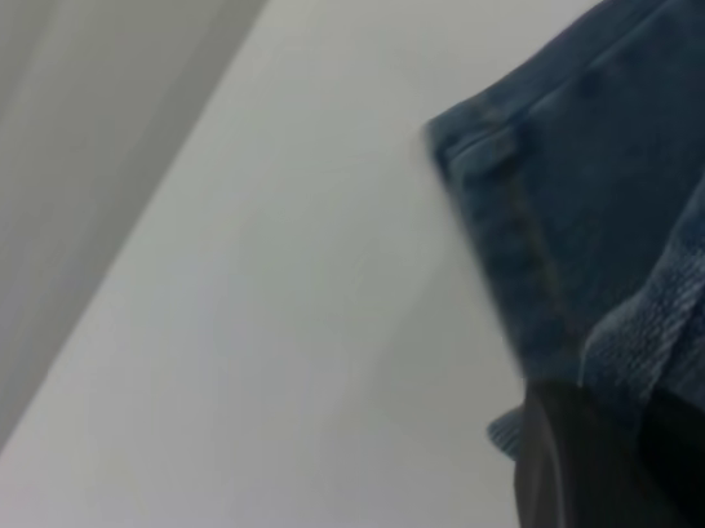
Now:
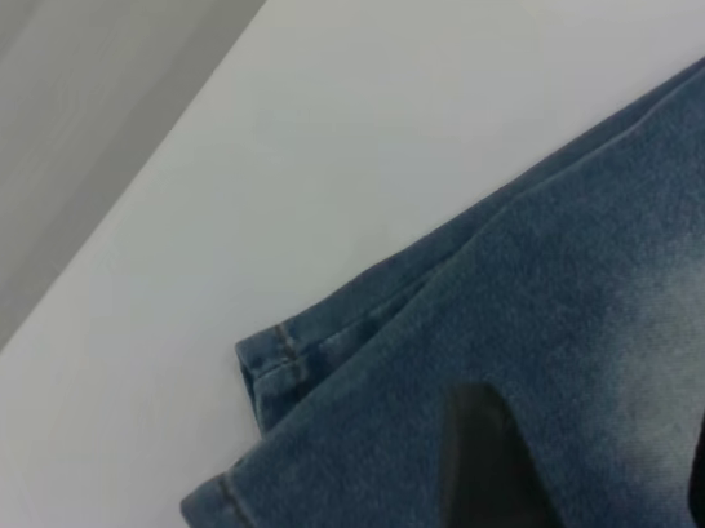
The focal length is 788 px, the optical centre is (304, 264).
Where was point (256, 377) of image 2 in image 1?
[452, 157]
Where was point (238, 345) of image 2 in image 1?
[425, 127]
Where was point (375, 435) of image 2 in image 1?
[609, 200]
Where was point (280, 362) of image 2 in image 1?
[480, 136]
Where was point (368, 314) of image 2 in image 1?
[588, 65]
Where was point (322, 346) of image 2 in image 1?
[530, 113]
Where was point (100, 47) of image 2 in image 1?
out of view
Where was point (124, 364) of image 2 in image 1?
[301, 163]
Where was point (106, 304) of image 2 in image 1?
[274, 101]
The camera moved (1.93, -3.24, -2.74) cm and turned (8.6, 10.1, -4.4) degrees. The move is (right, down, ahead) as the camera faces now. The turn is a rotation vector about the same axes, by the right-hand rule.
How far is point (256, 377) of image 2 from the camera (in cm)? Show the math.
Same point in image 1: (452, 157)
Lens distortion: small
Without the rotation = (452, 157) rotated by (-8.6, -10.1, 4.4) degrees = (314, 283)
Disparity in y = 283 - 377 = -94 px
Pixels from centre = 283 - 264 = 19 px
Depth = (focal length * move down - pixels from centre * move ahead) / disparity = (788 * (-3.24) - 19 * (-2.74)) / (-94) = (-2553.12 - (-52.06)) / (-94) = -2501.06 / (-94) = 26.6 cm
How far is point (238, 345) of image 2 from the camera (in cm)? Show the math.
Same point in image 1: (425, 127)
Lens distortion: small
Without the rotation = (425, 127) rotated by (-8.6, -10.1, 4.4) degrees = (290, 252)
Disparity in y = 252 - 345 = -93 px
Pixels from centre = 252 - 264 = -12 px
Depth = (focal length * move down - pixels from centre * move ahead) / disparity = (788 * (-3.24) - (-12) * (-2.74)) / (-93) = (-2553.12 - 32.88) / (-93) = -2586 / (-93) = 27.8 cm
